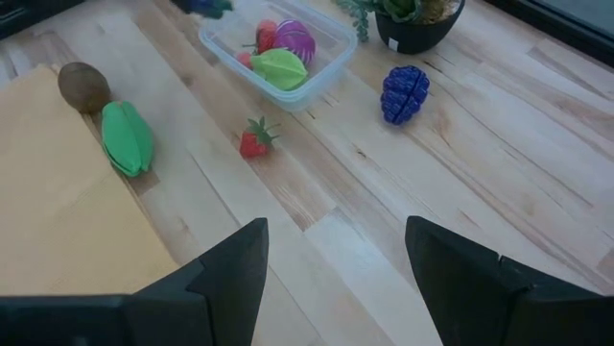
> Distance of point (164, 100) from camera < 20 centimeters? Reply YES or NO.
NO
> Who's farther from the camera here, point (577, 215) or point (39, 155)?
point (39, 155)
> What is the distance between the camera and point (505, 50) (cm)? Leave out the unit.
39.0
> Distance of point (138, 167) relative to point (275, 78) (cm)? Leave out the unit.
17.4
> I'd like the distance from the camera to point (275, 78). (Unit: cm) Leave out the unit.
34.4
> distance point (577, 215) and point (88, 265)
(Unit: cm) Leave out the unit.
46.2
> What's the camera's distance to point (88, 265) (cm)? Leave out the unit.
29.3
